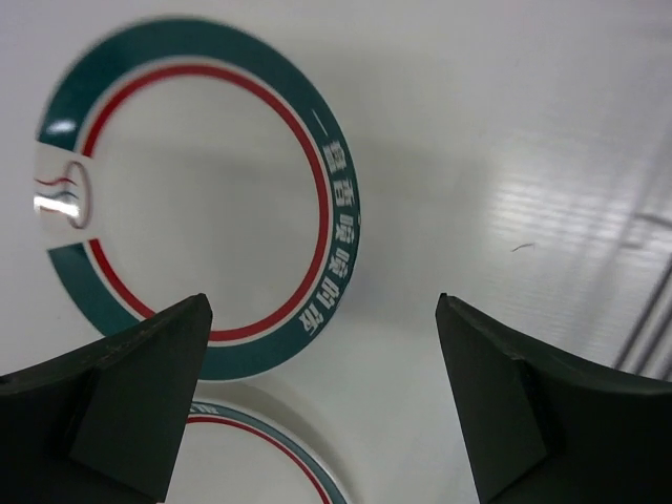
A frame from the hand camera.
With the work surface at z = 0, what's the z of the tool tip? The fingertips are 8.0 cm off the work surface.
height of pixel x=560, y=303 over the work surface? Pixel x=560, y=303 is 0.0 cm above the work surface.
